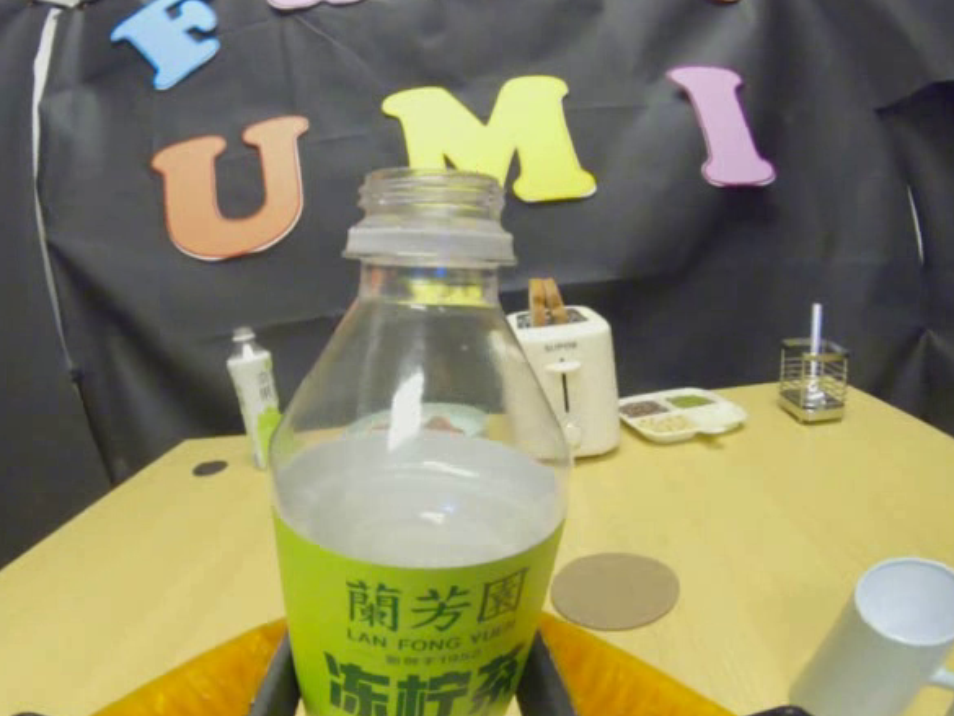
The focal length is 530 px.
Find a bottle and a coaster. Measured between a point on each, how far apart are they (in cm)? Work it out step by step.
Bottle: pixel (423, 455), depth ≈ 8.2 cm
Coaster: pixel (612, 591), depth ≈ 31.8 cm
Gap across the image ≈ 18.7 cm
Depth gap = 31.8 - 8.2 = 23.6 cm
Distance = sqrt(gap across the image^2 + depth gap^2) = sqrt(18.7^2 + 23.6^2) = 30.1 cm
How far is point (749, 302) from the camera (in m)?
0.766
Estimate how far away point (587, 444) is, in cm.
54.7
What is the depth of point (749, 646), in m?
0.228
